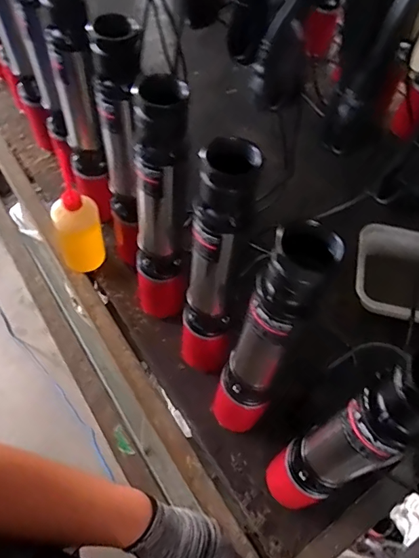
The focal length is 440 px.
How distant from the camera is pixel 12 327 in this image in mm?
1602

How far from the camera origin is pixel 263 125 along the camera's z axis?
3.396ft

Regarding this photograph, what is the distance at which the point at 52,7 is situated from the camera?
0.556 metres

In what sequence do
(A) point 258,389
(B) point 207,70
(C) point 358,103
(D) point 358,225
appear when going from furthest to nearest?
(B) point 207,70, (D) point 358,225, (A) point 258,389, (C) point 358,103

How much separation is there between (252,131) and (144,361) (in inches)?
23.97

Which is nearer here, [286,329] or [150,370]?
[286,329]

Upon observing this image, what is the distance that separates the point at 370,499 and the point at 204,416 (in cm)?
27.7

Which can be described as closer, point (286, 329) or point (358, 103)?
point (358, 103)

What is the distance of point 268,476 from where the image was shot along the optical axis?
0.670m

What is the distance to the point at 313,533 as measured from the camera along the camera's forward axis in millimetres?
633

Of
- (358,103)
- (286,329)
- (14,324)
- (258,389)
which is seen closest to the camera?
(358,103)

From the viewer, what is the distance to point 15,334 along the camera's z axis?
1.587m

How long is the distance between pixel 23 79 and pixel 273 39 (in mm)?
622

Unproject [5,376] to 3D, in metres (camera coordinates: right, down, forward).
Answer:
(-0.677, 0.323, 1.475)

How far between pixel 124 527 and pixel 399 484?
43.3 cm

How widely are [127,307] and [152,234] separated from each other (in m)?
0.232

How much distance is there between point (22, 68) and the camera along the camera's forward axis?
0.823 m

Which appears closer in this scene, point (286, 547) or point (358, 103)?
point (358, 103)

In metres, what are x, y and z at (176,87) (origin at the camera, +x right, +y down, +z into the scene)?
(-0.033, -0.194, 0.450)

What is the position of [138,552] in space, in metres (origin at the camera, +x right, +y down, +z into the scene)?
(-0.072, 0.277, 0.448)

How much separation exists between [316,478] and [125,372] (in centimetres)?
36.9

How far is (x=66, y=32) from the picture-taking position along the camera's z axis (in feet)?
1.841

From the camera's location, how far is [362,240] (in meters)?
0.856
